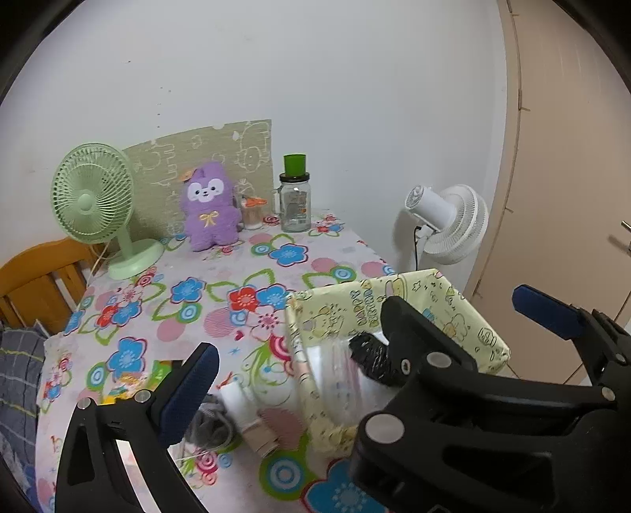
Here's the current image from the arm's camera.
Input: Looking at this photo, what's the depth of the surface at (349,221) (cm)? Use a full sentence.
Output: The distance from the camera to the surface at (349,221) is 80.5 cm.
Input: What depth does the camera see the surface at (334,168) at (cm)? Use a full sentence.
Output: In camera coordinates, the surface at (334,168) has a depth of 68.4 cm.
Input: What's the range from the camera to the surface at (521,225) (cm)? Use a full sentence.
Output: The distance between the lens and the surface at (521,225) is 82.5 cm.
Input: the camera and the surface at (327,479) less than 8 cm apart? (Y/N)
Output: N.
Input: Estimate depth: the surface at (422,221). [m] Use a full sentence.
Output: The distance between the lens and the surface at (422,221) is 0.719 m.
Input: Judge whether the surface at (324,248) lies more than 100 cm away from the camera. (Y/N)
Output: N.
